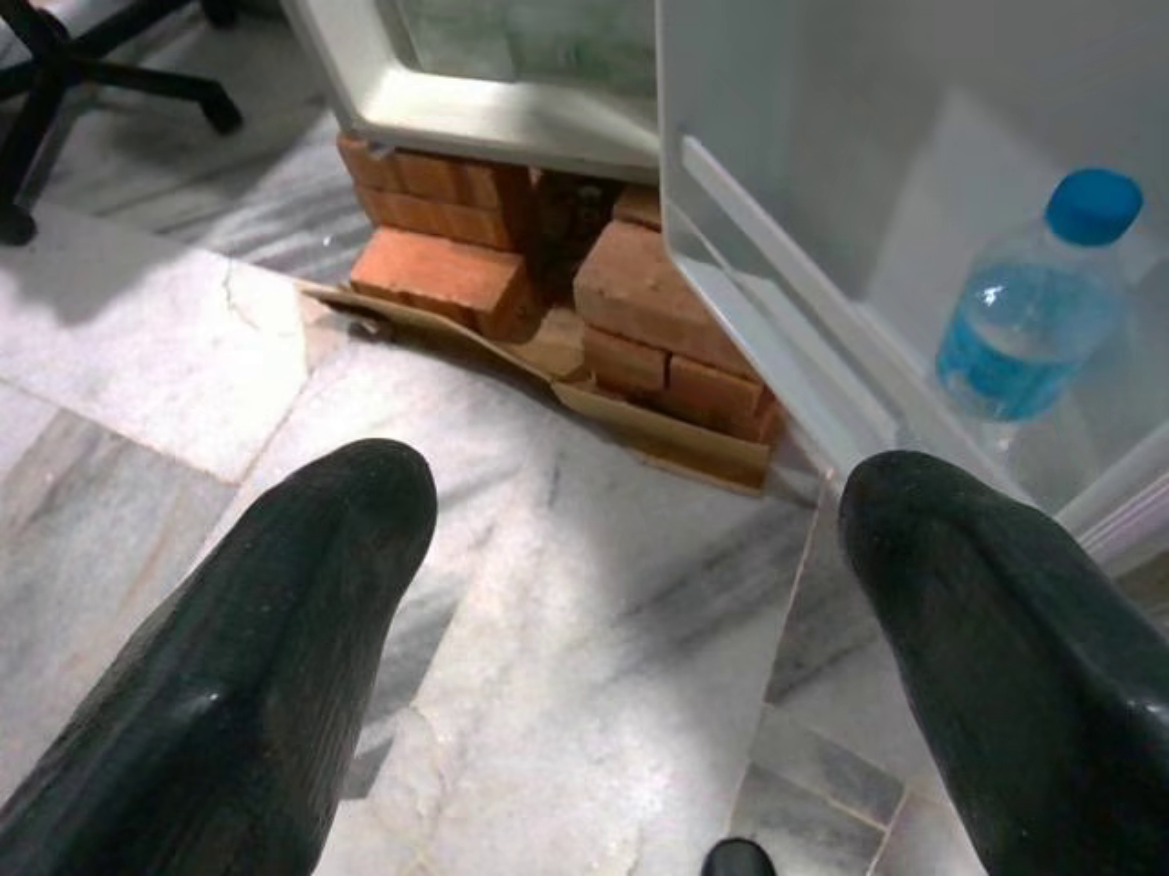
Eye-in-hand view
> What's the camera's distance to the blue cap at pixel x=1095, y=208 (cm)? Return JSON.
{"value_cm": 29.0}
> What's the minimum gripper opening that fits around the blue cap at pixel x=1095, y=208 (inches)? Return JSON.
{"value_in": 1.2}
